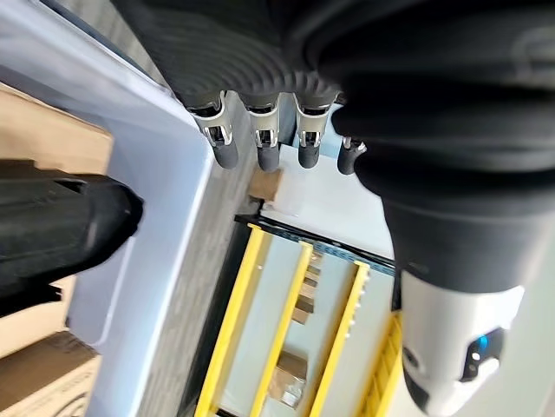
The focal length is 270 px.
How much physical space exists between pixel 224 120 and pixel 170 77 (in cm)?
4.6

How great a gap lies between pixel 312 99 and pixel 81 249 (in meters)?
0.36

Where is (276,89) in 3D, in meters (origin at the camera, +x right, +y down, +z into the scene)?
(-0.002, -0.044, 0.089)

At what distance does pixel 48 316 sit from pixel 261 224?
1.36 metres

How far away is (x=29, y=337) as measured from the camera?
353mm

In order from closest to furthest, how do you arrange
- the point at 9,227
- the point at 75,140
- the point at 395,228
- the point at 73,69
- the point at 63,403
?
the point at 395,228
the point at 73,69
the point at 9,227
the point at 75,140
the point at 63,403

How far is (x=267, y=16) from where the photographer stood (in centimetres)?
5.7

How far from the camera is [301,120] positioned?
155mm

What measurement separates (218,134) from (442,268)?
122 mm

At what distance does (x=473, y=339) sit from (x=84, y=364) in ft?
1.62

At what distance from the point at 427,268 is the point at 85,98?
35.6 centimetres

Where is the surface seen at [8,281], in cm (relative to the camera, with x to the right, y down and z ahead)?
(-28.3, 5.8, 27.7)

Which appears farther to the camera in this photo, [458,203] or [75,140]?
[75,140]

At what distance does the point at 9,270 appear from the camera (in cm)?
27.3

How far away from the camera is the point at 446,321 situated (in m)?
0.07

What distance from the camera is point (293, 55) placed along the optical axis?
0.06 meters

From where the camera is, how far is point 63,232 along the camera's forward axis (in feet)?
1.04

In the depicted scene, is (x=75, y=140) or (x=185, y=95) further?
(x=75, y=140)

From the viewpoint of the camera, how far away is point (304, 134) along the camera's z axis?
6.47 inches

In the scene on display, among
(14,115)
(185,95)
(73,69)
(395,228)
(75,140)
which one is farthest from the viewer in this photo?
(75,140)

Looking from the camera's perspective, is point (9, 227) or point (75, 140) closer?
point (9, 227)

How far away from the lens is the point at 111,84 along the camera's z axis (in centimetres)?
23.7

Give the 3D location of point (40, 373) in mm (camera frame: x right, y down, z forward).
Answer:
(-317, 193, 351)
